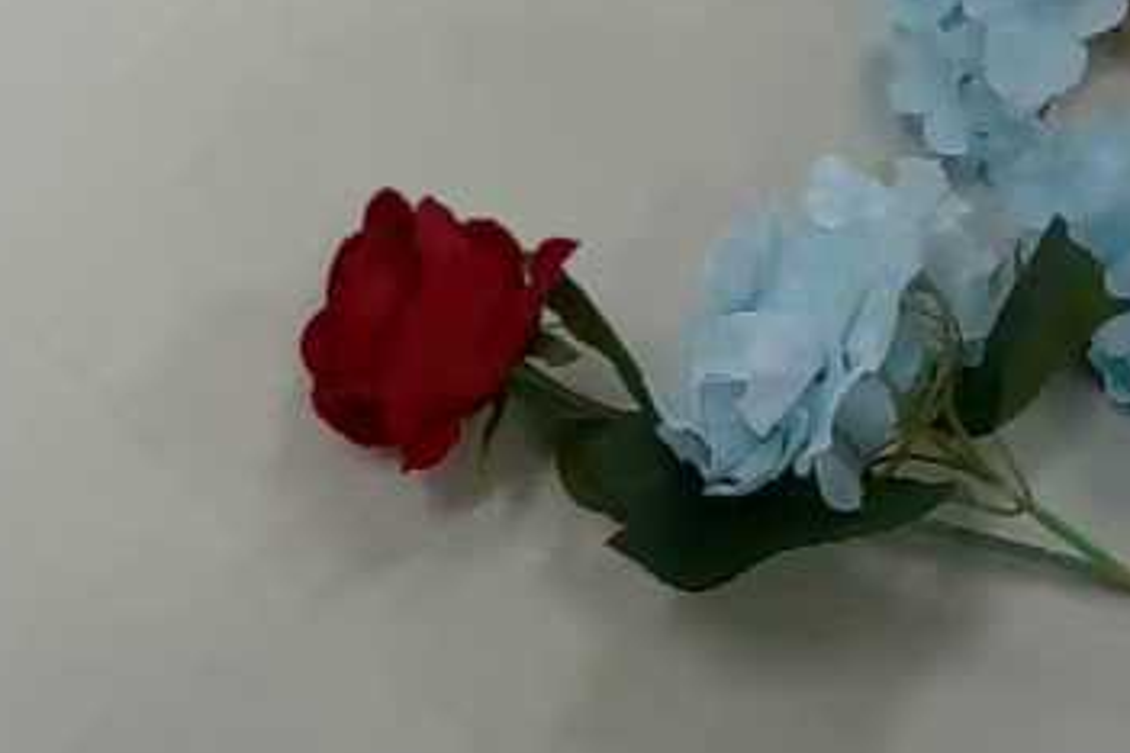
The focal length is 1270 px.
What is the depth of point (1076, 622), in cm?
40.0
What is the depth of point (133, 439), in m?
0.399
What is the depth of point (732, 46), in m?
0.577
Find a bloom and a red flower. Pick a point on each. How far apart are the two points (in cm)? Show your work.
Bloom: at (793, 336), depth ≈ 34.2 cm
Red flower: at (410, 329), depth ≈ 36.7 cm
Difference across the image ≈ 10.5 cm
Depth difference = 36.7 - 34.2 = 2.5 cm
Distance = √(difference across the image² + depth difference²) = √(10.5² + 2.5²) = 10.8 cm
